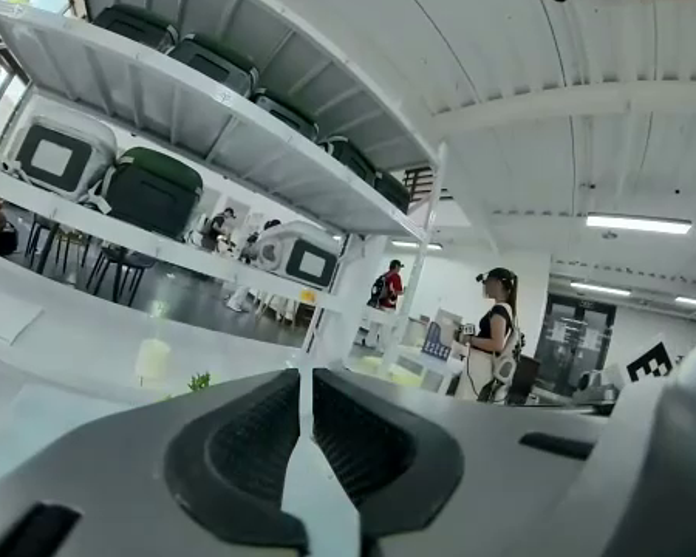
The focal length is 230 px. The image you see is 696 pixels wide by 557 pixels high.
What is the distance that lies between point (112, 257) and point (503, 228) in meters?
4.820

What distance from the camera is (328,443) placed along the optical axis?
9.6 cm

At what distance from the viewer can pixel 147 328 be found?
0.732 meters

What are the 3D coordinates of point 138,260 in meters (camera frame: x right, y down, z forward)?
(-1.649, -0.104, 1.399)

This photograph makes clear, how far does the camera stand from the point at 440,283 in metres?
4.766

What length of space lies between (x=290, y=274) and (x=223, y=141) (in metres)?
0.582

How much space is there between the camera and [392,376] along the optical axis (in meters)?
1.407

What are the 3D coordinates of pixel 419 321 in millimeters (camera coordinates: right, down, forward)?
(1419, 842, 4621)

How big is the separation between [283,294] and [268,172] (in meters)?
0.588

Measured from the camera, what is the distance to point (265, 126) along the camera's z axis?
524 millimetres

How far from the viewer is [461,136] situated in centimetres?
209.1

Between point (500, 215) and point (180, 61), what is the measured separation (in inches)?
159.80

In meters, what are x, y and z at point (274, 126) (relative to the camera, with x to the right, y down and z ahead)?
(-0.192, -0.423, 0.542)

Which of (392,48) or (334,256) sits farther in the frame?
(392,48)

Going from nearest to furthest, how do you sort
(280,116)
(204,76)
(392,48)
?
(204,76) → (280,116) → (392,48)

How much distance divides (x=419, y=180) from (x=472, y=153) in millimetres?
2198

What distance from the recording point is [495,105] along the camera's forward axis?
1.530m

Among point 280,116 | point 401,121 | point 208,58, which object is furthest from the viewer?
point 401,121

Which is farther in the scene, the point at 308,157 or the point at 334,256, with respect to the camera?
the point at 334,256

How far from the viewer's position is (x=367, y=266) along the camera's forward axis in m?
1.555

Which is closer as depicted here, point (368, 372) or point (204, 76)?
point (204, 76)

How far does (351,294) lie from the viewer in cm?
155.7

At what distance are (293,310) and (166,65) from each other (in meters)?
3.435
